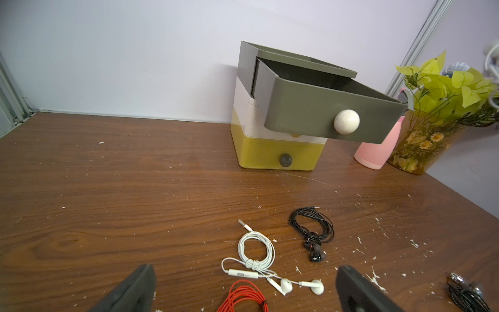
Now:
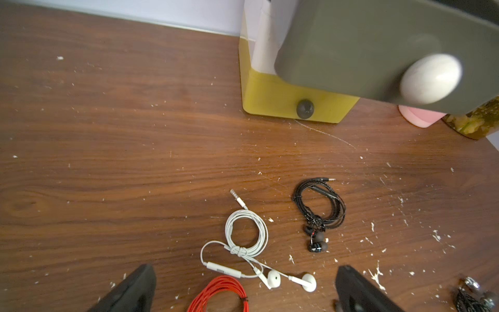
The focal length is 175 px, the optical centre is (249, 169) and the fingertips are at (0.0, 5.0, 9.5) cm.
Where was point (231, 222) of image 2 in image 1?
[243, 242]
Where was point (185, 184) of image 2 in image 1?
[201, 218]
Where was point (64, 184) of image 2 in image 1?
[102, 225]
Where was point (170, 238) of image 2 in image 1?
[192, 260]
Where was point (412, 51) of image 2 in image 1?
[334, 110]
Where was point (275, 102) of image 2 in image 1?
[263, 158]
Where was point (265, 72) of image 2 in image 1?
[254, 137]
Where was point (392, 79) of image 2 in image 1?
[329, 124]
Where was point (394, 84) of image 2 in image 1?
[331, 126]
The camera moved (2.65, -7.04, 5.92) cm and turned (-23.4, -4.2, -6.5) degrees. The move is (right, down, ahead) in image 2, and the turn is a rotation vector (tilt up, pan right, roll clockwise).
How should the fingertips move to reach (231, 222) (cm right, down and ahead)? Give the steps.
Match in image 1: (243, 242)
Lens distortion: small
Without the rotation = (243, 242) rotated by (23.4, 4.2, 6.5) degrees = (252, 166)
Parallax in y = 166 - 222 = -56 px
Pixels from centre = 166 - 169 = -3 px
Depth = (focal length * move down - pixels from centre * move ahead) / parallax = (175 * (-7.04) - (-3) * 5.92) / (-56) = (-1232 - (-17.76)) / (-56) = -1214.24 / (-56) = 21.7 cm
Right of the camera: about -2.2 cm
Down from the camera: about 6.1 cm
From the fingertips = (right, down, depth) - fingertips = (-2.2, 6.1, 21.7) - (0.0, 5.0, 9.5) = (-2.2, 1.1, 12.2) cm
Between the fingers? no
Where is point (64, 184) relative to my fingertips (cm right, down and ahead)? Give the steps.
Match in image 1: (102, 225)
Lens distortion: small
Without the rotation = (102, 225) rotated by (23.4, 4.2, 6.5) degrees = (125, 136)
Parallax in x = 125 - 64 = 61 px
Pixels from centre = 125 - 249 = -124 px
Depth = (focal length * move right - pixels from centre * move ahead) / parallax = (175 * 2.65 - (-124) * 5.92) / 61 = (463.75 - (-734.08)) / 61 = 1197.83 / 61 = 19.6 cm
Right of the camera: about -20.8 cm
Down from the camera: about 1.5 cm
From the fingertips = (right, down, depth) - fingertips = (-20.8, 1.5, 19.6) - (0.0, 5.0, 9.5) = (-20.8, -3.5, 10.1) cm
Between the fingers? no
